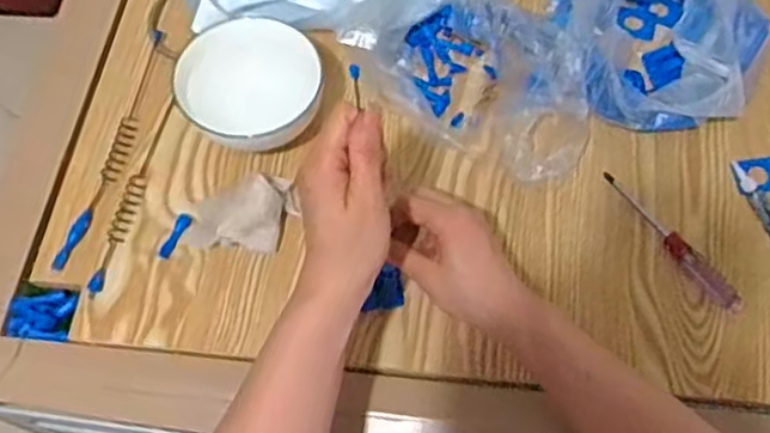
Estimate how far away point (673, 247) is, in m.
0.601
